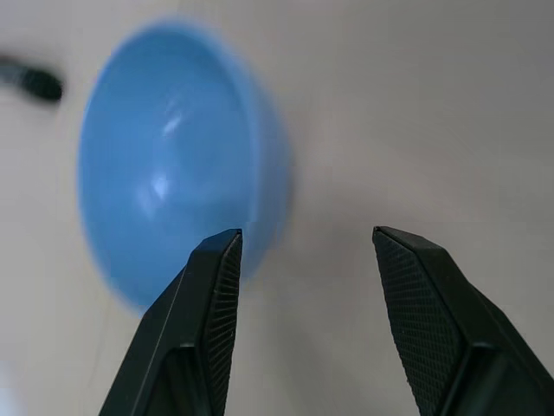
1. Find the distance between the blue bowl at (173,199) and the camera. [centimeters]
21.7 centimeters
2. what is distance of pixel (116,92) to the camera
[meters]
0.205 meters
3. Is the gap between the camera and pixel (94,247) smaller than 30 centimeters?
yes
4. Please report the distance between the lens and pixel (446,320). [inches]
2.4 inches
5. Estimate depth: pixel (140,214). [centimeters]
22.4 centimeters
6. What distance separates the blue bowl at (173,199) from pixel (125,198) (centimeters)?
3.5 centimeters
